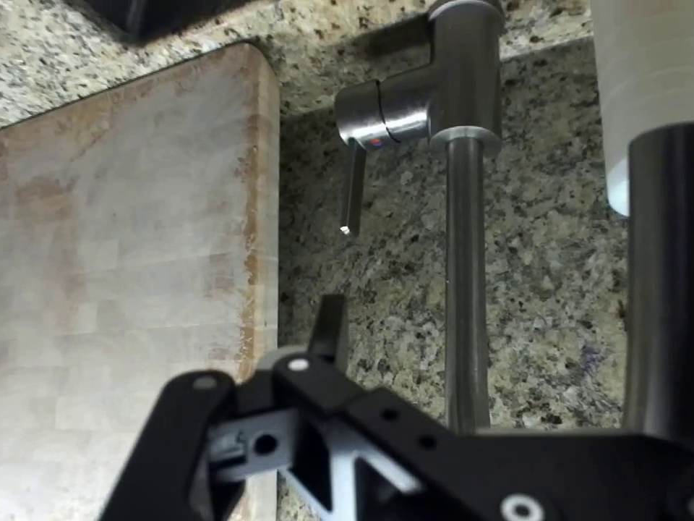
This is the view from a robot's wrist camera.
Question: Looking at this photo, would you say the spot at pixel (512, 360) is nearer to the camera than the spot at pixel (688, 23)?
Answer: Nope

Question: Looking at this photo, would you say the spot at pixel (546, 390) is nearer to the camera than the faucet lever at (355, 189)?
Answer: Yep

Question: Looking at this photo, would you say the spot at pixel (623, 52) is nearer to the camera than the spot at pixel (419, 180)?
Answer: Yep

